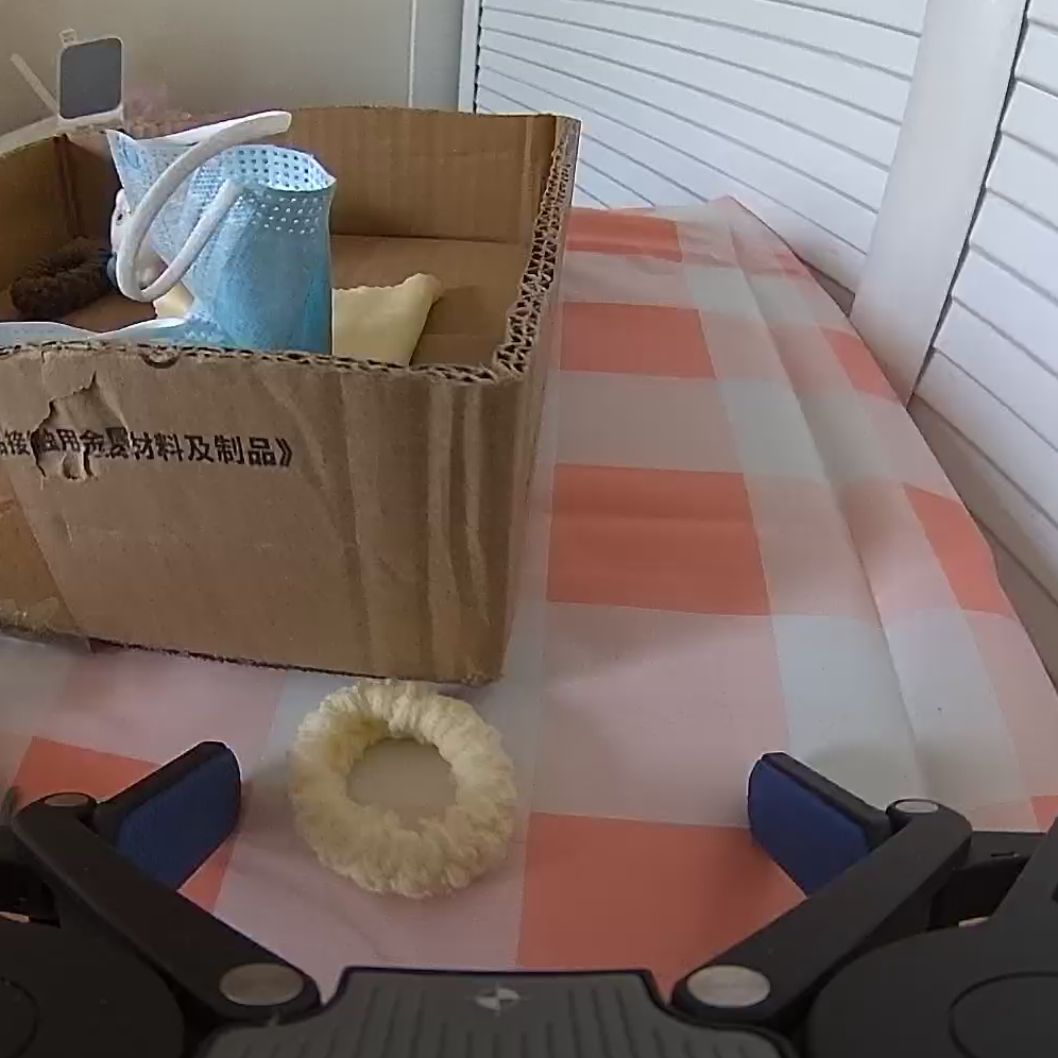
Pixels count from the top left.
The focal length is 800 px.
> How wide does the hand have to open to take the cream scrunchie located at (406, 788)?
4.2 centimetres
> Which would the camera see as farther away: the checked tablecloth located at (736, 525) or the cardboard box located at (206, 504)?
the checked tablecloth
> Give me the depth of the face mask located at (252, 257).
13.6 centimetres
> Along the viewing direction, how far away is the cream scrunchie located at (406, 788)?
14.6 centimetres
